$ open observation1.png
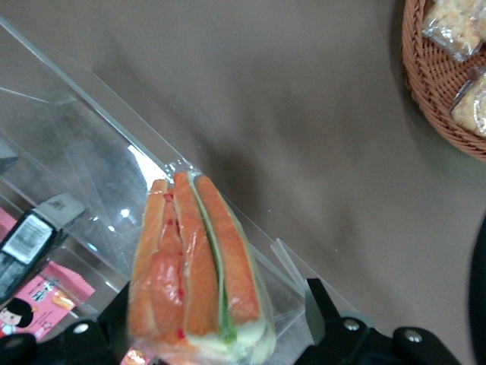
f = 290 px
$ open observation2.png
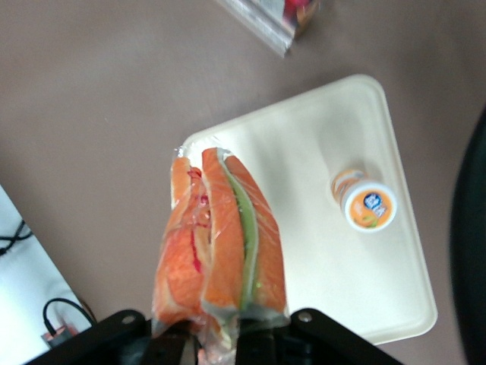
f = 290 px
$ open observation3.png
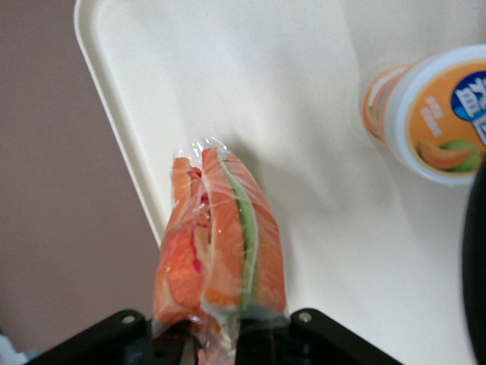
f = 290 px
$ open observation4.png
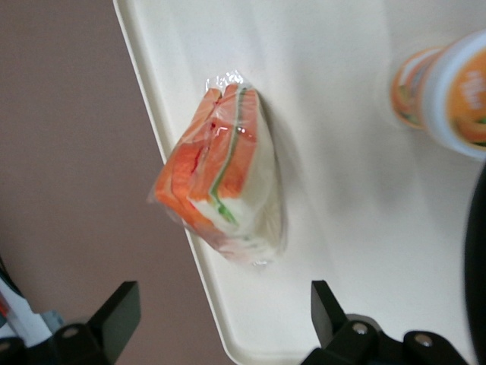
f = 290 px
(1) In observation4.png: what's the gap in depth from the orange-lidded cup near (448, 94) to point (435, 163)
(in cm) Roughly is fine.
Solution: Approximately 9 centimetres.
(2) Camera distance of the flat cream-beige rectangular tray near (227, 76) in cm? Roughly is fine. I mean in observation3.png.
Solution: It's about 20 centimetres away.
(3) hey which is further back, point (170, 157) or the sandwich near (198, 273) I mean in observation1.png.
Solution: Point (170, 157) is farther.
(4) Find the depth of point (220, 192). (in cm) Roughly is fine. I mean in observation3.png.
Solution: That's 14 centimetres.
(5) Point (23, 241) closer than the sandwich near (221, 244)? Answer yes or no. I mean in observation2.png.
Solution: No.
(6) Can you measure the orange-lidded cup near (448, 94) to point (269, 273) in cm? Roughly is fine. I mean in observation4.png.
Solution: Around 20 centimetres.
